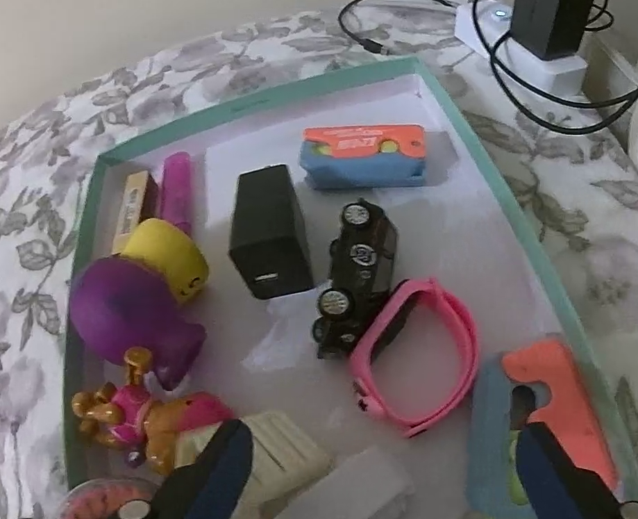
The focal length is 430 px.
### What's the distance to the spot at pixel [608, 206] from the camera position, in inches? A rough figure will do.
8

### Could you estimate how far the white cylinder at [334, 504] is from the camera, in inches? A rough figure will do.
4

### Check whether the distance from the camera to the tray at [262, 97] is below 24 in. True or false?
True.

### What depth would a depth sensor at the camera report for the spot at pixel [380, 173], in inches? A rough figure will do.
9

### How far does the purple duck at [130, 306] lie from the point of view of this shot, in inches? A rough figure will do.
6

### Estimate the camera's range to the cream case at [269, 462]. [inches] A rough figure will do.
5

